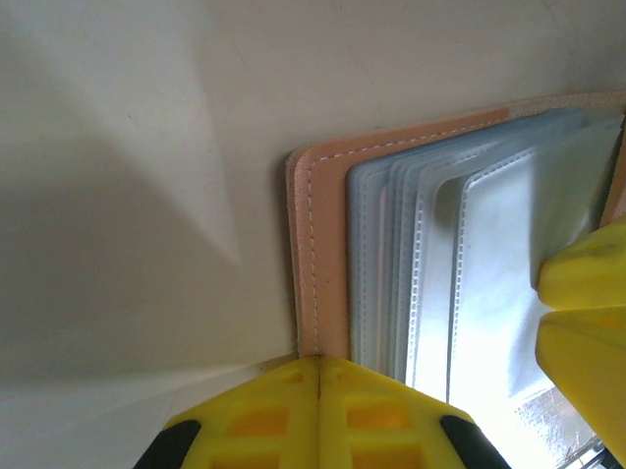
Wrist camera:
1. I want the one farther from the camera, pixel (386, 28) or pixel (526, 432).
A. pixel (386, 28)
B. pixel (526, 432)
B
2. Distance to pixel (307, 304) exceeds distance to pixel (247, 25) by how much?
A. 0.2 in
B. 0.9 in
C. 0.1 in
D. 0.5 in
B
3. For this image, is the camera closer to pixel (565, 142) or not, when compared with pixel (247, 397)?
A. No
B. Yes
A
4. Check: pixel (410, 199) nearer than 2 in to camera?
A. Yes
B. No
B
5. Find the distance between pixel (410, 199) and pixel (307, 304).
A. 0.3 in
B. 1.2 in
C. 0.1 in
D. 0.6 in
B
6. Calculate the distance from pixel (247, 25) to pixel (386, 28).
A. 2.1 in
B. 4.1 in
C. 1.1 in
D. 7.9 in
C
